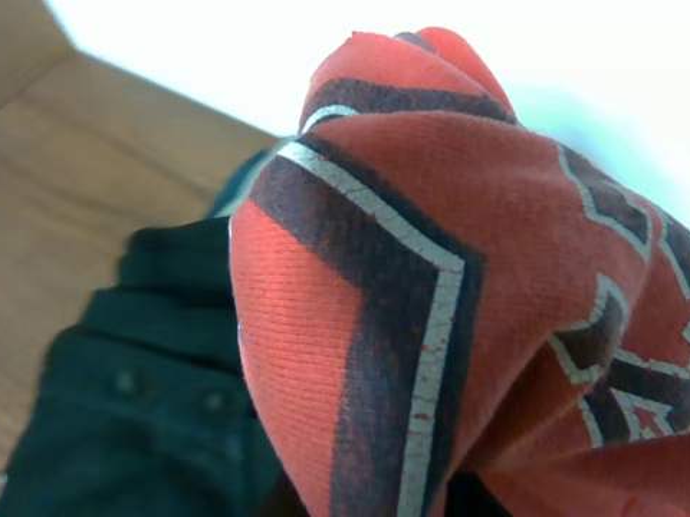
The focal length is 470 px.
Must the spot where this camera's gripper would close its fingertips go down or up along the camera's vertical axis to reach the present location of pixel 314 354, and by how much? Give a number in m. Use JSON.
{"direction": "up", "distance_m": 0.020}

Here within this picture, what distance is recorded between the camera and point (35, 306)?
1.163ft

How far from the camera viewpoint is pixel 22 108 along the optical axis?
1.496 ft

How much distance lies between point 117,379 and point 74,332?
0.032m

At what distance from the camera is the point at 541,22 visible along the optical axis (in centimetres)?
20.2

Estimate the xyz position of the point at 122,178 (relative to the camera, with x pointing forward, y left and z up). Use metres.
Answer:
(0.407, 0.186, 0.067)

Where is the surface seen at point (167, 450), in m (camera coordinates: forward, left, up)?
(0.176, 0.065, -0.071)

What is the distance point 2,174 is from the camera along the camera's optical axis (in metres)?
0.418

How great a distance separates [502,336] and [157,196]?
380 millimetres

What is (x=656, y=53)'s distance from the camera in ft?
0.603

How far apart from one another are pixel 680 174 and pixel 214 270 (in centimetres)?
23.0

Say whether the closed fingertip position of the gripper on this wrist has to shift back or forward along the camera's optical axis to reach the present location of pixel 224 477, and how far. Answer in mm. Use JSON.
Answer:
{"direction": "forward", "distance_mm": 75}

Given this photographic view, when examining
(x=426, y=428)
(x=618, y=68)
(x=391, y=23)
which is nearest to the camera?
(x=426, y=428)

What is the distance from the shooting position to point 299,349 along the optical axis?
0.218 feet

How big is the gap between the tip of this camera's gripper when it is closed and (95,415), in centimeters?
13.8

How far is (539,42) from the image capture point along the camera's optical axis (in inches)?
8.24

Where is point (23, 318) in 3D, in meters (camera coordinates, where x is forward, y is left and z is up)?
(0.351, 0.230, -0.043)

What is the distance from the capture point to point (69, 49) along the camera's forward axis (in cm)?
48.5

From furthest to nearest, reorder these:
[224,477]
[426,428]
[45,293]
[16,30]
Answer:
[16,30] > [45,293] > [224,477] > [426,428]

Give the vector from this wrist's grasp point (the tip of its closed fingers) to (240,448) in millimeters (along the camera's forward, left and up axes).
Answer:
(79, 44, -36)

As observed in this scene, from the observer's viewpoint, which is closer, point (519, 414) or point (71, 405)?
point (519, 414)

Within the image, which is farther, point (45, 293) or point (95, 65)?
point (95, 65)

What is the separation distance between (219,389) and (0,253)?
297mm

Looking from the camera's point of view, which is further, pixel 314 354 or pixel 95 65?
pixel 95 65

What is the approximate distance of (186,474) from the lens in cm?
17.2

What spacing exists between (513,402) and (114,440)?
0.161 metres

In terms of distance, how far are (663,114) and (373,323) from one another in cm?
21.1
